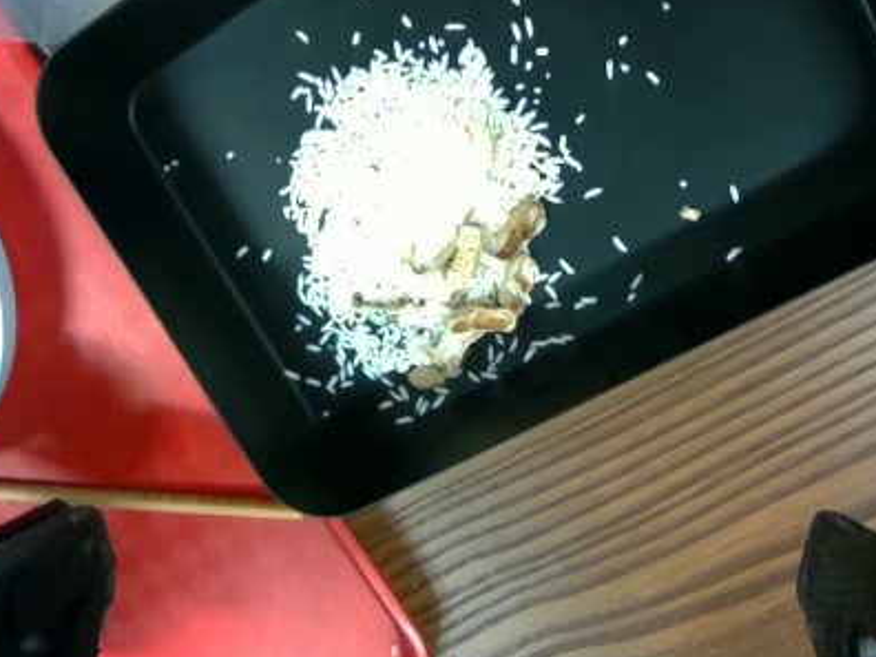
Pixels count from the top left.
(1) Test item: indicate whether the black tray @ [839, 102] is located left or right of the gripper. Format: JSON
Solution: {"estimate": "right"}
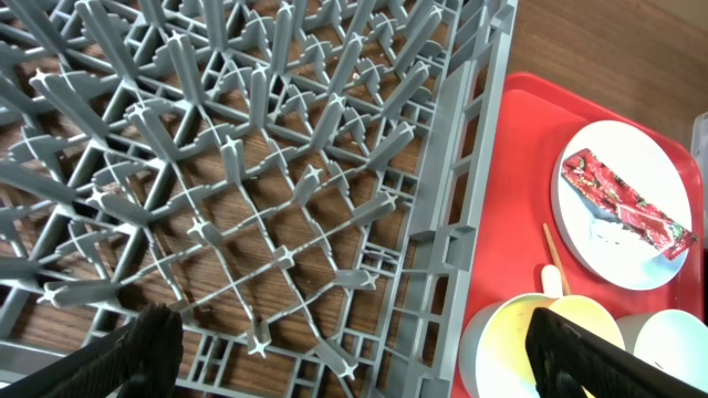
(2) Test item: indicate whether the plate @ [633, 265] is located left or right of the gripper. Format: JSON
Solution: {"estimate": "right"}
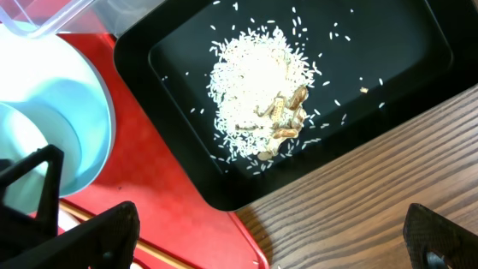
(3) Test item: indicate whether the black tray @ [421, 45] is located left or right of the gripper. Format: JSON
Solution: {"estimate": "right"}
